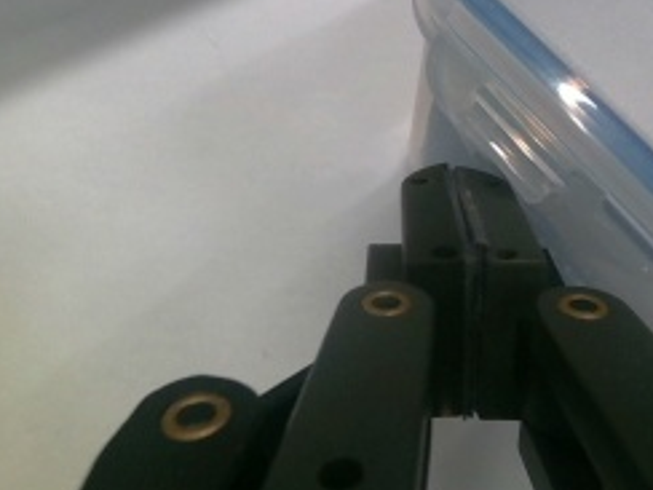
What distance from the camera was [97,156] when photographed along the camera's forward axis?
5.99 inches

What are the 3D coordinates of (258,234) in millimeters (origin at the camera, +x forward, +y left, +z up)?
(143, 16, 3)

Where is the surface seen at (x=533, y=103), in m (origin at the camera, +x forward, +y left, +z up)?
(0.095, -0.036, 0.024)

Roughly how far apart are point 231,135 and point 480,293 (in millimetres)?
91

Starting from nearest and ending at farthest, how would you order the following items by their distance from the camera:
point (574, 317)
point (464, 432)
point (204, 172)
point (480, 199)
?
1. point (574, 317)
2. point (480, 199)
3. point (464, 432)
4. point (204, 172)

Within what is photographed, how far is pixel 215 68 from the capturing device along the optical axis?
0.536 ft

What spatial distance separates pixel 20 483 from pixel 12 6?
125mm

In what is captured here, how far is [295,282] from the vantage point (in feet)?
0.45

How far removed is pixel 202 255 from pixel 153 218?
15mm

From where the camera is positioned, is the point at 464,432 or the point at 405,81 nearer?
the point at 464,432

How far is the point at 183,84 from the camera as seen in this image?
6.35 inches

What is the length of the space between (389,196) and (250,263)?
0.04m

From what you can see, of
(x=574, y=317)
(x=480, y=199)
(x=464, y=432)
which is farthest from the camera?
(x=464, y=432)

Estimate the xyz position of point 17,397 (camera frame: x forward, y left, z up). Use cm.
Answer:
(12.9, 6.2, -3.1)

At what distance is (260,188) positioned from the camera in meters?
0.15

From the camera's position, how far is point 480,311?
0.09 m

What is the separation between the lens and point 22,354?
5.22 inches

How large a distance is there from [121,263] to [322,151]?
0.180 ft

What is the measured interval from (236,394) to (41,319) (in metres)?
0.09

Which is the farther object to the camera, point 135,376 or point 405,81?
point 405,81

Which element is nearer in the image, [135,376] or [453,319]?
[453,319]

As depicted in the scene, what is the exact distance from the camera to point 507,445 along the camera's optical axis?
12.2 centimetres

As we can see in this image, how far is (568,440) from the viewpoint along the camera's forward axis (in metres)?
0.07
